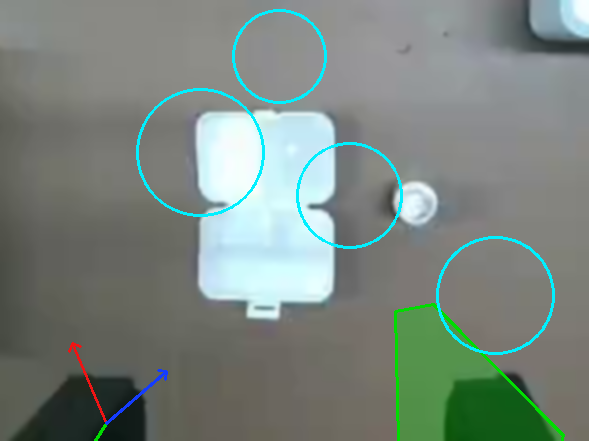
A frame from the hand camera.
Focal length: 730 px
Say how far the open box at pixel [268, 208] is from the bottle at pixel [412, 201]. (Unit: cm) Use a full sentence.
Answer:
The open box at pixel [268, 208] and the bottle at pixel [412, 201] are 12 cm apart.
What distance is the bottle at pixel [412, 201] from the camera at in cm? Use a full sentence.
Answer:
From the lens, the bottle at pixel [412, 201] is about 55 cm away.
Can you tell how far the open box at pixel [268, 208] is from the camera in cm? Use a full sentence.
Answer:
From the lens, the open box at pixel [268, 208] is about 59 cm away.
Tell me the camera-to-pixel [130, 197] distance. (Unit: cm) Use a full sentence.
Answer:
Pixel [130, 197] has a depth from the camera of 62 cm.
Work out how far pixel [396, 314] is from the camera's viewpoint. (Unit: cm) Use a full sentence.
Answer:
In this image, the depth of pixel [396, 314] is roughly 61 cm.
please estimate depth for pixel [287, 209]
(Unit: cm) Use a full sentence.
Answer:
Pixel [287, 209] lies at roughly 59 cm from the camera.
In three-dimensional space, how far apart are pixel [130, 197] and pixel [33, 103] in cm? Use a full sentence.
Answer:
The segment joining pixel [130, 197] and pixel [33, 103] has a length of 11 cm.
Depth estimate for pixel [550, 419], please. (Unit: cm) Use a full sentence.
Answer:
In camera coordinates, pixel [550, 419] has a depth of 62 cm.
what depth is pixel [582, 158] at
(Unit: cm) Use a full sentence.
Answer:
Pixel [582, 158] has a depth from the camera of 57 cm.
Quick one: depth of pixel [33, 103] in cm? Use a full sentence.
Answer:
Seen from the camera, pixel [33, 103] lies at a depth of 61 cm.
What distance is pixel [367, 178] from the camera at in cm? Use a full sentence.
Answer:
Pixel [367, 178] sits 59 cm from the camera.
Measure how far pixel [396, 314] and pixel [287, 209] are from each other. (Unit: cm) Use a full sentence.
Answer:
A straight line from pixel [396, 314] to pixel [287, 209] would be 13 cm long.
